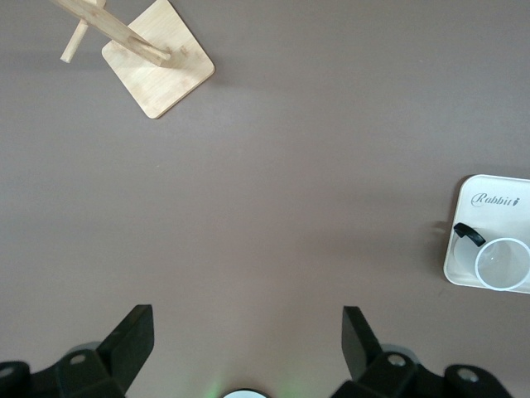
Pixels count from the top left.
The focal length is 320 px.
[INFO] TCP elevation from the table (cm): 48
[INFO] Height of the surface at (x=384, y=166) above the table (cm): 0
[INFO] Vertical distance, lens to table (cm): 63
